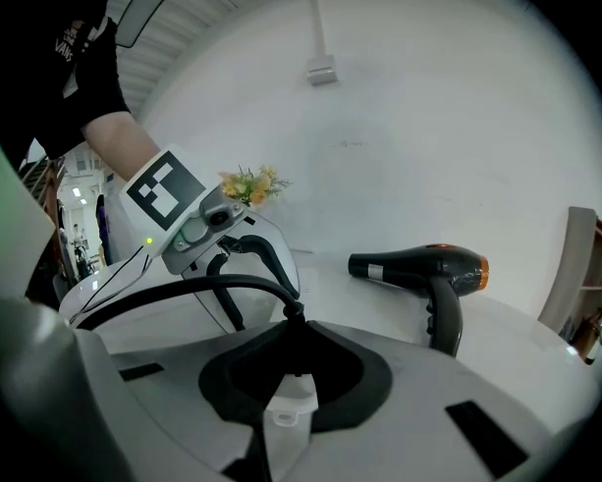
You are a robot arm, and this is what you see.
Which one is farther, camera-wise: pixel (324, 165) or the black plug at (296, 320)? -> Pixel (324, 165)
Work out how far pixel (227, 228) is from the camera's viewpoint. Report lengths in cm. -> 15 cm
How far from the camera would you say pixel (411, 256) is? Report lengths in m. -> 0.21 m
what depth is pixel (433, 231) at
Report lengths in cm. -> 33 cm
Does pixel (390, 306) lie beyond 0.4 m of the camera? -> No
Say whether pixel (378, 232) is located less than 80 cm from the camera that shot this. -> Yes
